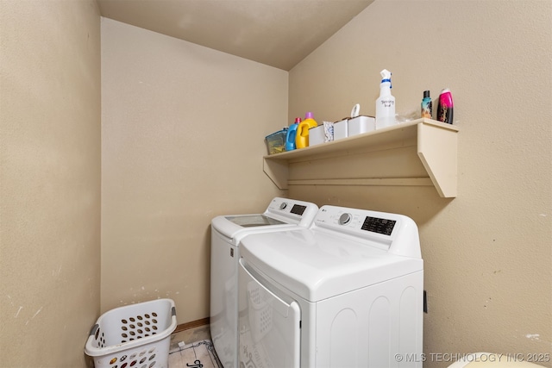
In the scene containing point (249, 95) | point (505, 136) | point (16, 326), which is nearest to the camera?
point (16, 326)

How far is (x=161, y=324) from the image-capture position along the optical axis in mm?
1766

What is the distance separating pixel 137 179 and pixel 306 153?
53.8 inches

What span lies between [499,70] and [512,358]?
3.72ft

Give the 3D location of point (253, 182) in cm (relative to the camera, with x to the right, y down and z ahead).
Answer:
(-23, -2, 226)

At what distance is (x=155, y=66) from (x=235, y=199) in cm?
129

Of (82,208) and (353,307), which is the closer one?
(353,307)

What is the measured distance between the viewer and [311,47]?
2021mm

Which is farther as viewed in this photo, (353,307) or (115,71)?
(115,71)

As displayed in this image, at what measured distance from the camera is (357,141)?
136 cm

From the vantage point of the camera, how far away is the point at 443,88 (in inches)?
45.2

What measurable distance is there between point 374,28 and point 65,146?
1854 mm

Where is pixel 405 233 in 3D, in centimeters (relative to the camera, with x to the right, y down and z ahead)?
(59, 22, 104)

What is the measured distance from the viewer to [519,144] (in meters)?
0.91

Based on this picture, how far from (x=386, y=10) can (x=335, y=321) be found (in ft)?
5.71

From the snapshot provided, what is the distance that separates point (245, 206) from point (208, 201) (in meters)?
0.36

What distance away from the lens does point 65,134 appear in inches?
39.0

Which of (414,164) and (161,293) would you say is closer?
(414,164)

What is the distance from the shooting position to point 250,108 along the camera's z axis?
7.38 feet

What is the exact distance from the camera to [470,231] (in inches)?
41.1

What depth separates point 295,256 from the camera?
0.94m

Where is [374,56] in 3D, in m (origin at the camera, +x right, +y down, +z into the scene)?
(0.65, -0.84, 1.50)

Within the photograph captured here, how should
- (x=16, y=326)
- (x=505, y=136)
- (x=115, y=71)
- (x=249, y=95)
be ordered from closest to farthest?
(x=16, y=326), (x=505, y=136), (x=115, y=71), (x=249, y=95)
